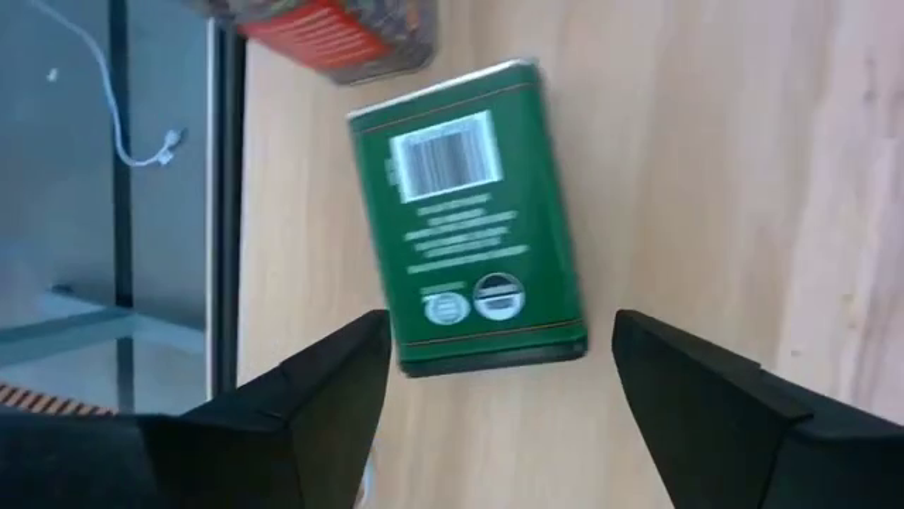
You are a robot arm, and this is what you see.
how to center the jaws on the red tin at (339, 33)? left or right, up or down, how much
(in millimetres) -> Roughly 42 mm left and 71 mm up.
What's the planar correction from the current tool axis to the dark green square tin at (466, 212)? (in millimetres) -> Move 7 mm left and 24 mm up to align with the dark green square tin at (466, 212).
What forward advance puts the fingertips level with the dark green square tin at (466, 212)? (in millimetres) -> 28 mm ahead.
Is the red tin at (339, 33) still farther away than 90 mm along the line the tool tip is pointing? True or false? -> False.
